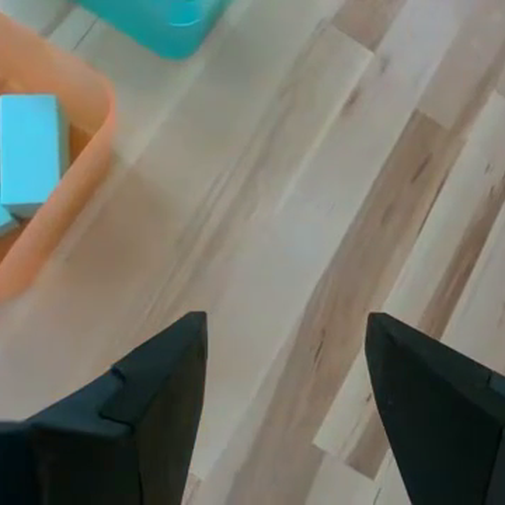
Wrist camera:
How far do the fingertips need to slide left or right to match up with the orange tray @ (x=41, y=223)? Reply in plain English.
Approximately 10.6 centimetres to the left.

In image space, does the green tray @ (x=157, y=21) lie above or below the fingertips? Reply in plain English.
The green tray @ (x=157, y=21) appears above the fingertips in the photo.

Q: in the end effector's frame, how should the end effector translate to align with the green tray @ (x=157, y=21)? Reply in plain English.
Correction is 6.5 centimetres to the left and 9.3 centimetres up.

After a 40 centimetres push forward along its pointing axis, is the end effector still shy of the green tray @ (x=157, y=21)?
No

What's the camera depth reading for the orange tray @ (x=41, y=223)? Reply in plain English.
I'd say 20.5 centimetres.

